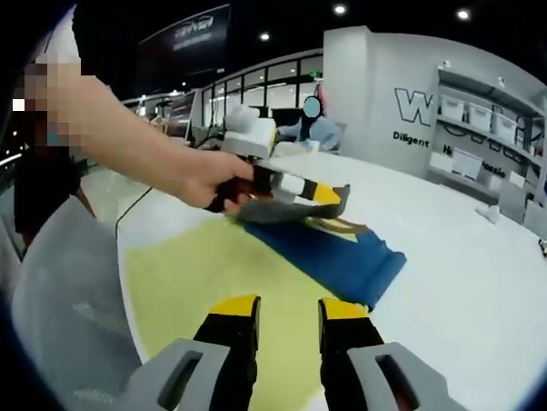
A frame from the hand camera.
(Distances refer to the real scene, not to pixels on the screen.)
Distance (pixel column 221, row 173, pixel column 430, row 118) = 268.1cm
more distant of pixel column 430, row 118 / pixel column 120, row 230 = pixel column 430, row 118
straight-line distance pixel column 147, row 348 to pixel column 376, row 184 = 79.4cm
depth margin pixel column 166, row 95 over pixel column 221, row 173 = 527.4cm
extra camera distance pixel column 376, row 184 compared to pixel column 326, row 276 = 39.9cm
